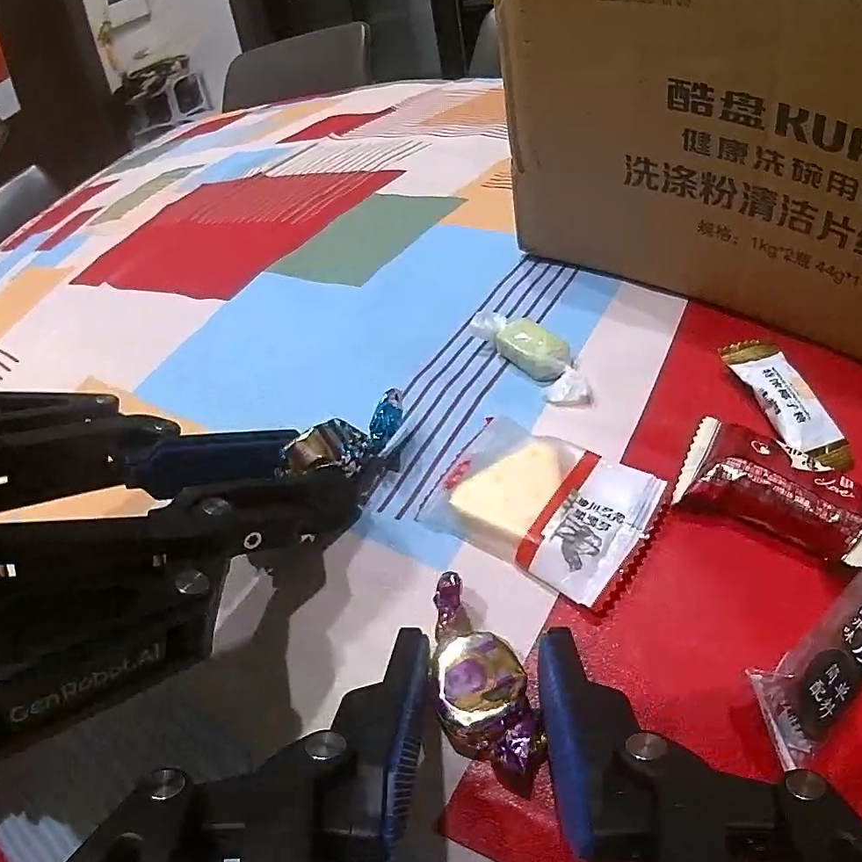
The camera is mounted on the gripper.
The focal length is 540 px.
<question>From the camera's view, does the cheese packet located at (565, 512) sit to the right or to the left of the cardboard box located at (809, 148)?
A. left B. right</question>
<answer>A. left</answer>
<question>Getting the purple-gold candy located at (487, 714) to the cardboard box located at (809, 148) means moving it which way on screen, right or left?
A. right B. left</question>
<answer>A. right</answer>
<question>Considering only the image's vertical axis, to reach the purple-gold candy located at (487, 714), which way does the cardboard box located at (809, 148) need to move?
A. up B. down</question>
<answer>B. down</answer>
